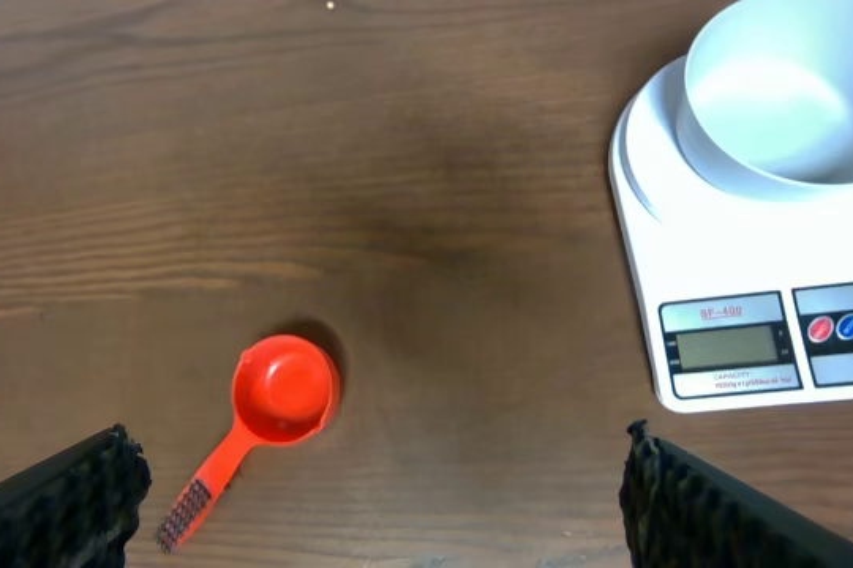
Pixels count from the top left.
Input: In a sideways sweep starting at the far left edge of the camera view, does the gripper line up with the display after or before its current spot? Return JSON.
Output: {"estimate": "after"}
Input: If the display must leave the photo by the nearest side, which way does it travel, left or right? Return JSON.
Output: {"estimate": "right"}
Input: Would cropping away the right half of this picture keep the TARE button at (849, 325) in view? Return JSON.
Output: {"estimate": "no"}
